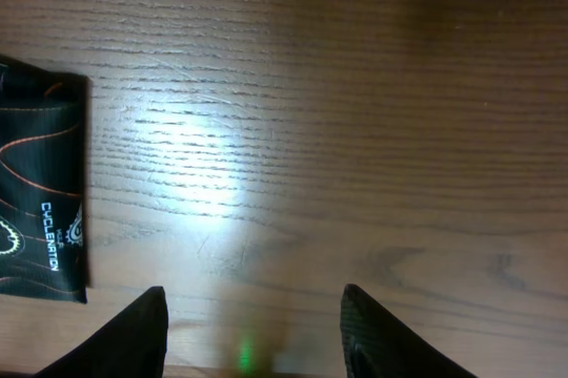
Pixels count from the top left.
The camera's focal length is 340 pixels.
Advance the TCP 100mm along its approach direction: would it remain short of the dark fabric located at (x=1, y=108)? Nope.
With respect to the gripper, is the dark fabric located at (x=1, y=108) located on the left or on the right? Left.
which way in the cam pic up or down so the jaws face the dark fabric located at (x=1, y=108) Up.
